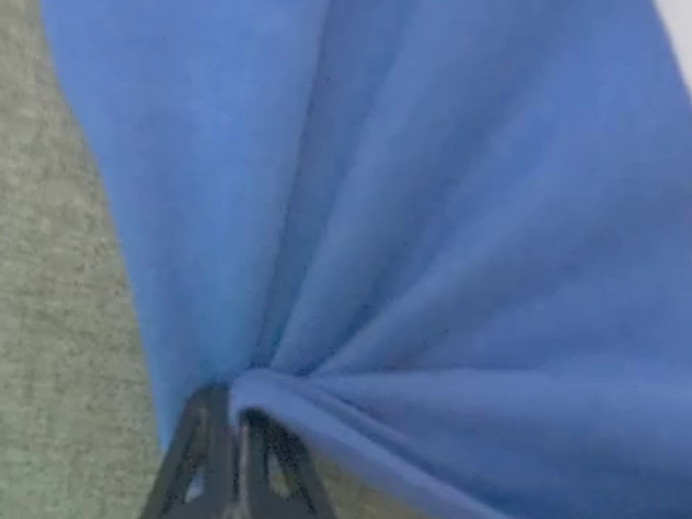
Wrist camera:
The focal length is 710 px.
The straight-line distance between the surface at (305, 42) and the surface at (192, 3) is 16 millimeters.
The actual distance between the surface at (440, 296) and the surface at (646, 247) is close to 35 millimeters.
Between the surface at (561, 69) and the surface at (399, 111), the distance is 26 millimeters.
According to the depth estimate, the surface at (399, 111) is 105 millimeters from the camera.
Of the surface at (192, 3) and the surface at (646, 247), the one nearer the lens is the surface at (192, 3).
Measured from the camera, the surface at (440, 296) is 109 millimeters away.
